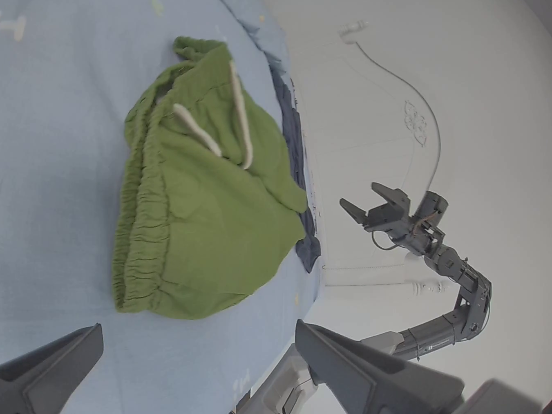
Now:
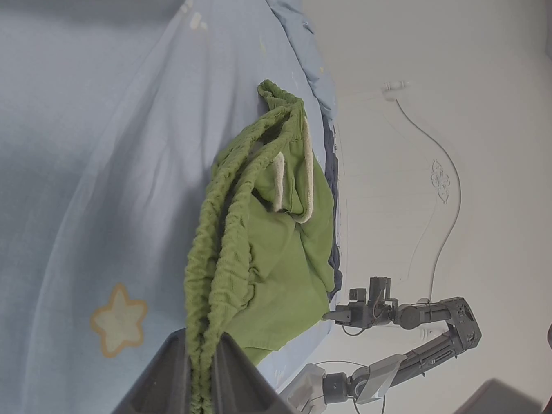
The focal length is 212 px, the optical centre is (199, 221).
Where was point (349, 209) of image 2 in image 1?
[320, 166]
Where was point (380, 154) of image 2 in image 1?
[345, 102]
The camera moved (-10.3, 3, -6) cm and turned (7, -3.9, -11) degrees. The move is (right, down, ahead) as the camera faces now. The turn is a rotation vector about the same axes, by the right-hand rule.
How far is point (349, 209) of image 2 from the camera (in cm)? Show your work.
Same point in image 1: (320, 166)
Lens distortion: too large to triangulate
Depth ≈ 93.6 cm
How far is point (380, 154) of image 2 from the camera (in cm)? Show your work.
Same point in image 1: (345, 102)
Lens distortion: too large to triangulate
Depth ≈ 88.8 cm
